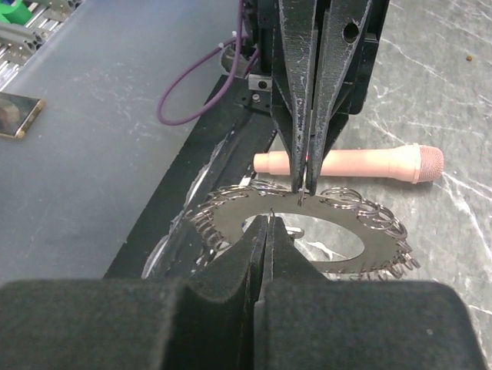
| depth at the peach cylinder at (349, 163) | 405 mm. |
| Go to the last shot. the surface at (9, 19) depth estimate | 711 mm. |
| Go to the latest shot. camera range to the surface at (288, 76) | 166 mm. |
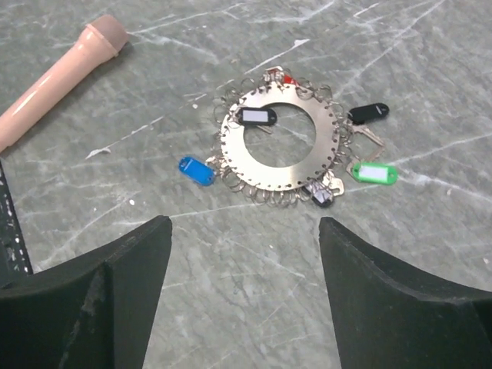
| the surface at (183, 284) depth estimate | 360 mm. |
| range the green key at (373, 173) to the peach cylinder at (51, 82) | 413 mm. |
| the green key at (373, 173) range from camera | 370 mm. |
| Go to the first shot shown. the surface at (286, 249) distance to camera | 102 mm. |
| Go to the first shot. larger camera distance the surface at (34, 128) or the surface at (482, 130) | The surface at (34, 128). |
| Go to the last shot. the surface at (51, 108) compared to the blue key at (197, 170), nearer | The blue key at (197, 170). |
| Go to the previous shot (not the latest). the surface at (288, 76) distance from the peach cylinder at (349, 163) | 264 mm. |
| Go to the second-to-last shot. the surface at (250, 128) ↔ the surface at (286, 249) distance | 403 mm. |
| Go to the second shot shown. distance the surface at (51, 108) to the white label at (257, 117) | 282 mm. |
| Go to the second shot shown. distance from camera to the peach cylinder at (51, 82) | 429 mm. |
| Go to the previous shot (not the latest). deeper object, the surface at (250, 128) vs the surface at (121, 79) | The surface at (121, 79). |
